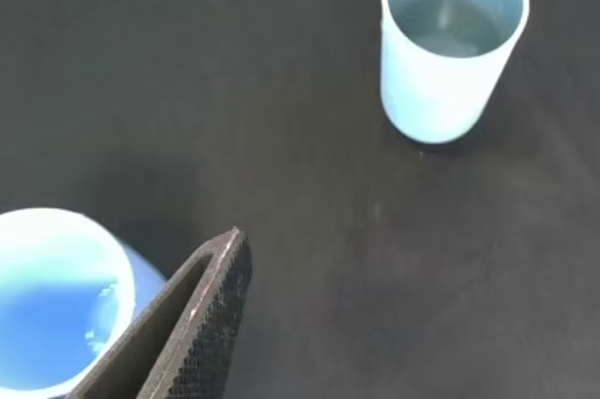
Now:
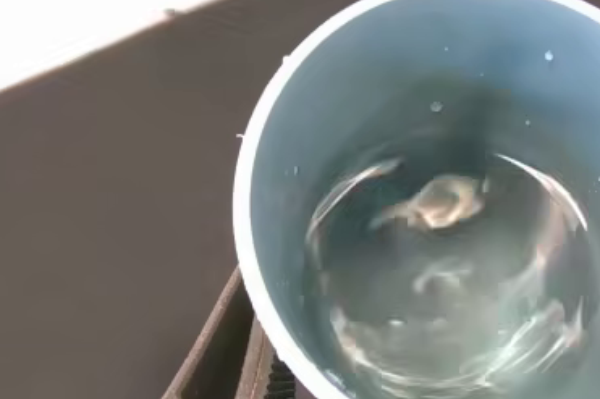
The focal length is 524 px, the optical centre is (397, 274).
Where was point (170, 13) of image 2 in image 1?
out of view
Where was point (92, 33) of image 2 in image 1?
out of view
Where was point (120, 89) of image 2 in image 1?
out of view
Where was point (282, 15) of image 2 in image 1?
out of view
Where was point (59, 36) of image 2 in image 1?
out of view
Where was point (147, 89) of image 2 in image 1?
out of view
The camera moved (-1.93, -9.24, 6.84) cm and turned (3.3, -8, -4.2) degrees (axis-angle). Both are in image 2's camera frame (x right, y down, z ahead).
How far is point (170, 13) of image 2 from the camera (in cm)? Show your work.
In image 1: out of view, so can't triangulate
Depth ≈ 33.1 cm
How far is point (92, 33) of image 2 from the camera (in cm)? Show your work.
In image 1: out of view, so can't triangulate
Depth ≈ 33.2 cm
